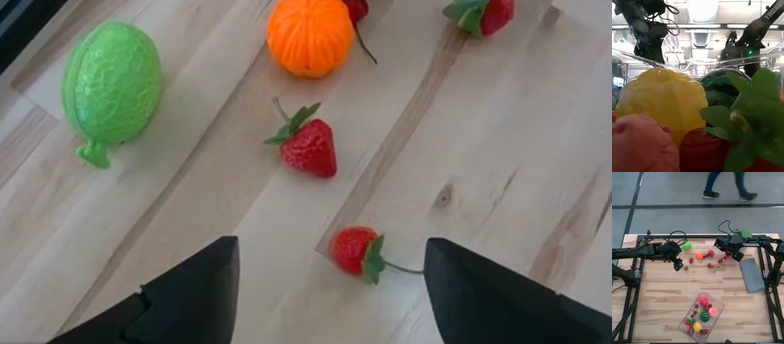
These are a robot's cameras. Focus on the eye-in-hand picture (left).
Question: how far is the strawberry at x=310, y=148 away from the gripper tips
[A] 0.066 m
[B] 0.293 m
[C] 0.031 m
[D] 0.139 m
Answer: D

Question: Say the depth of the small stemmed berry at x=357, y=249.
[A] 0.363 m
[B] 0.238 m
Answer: B

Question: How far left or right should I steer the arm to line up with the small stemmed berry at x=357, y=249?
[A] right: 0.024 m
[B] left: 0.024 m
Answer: A

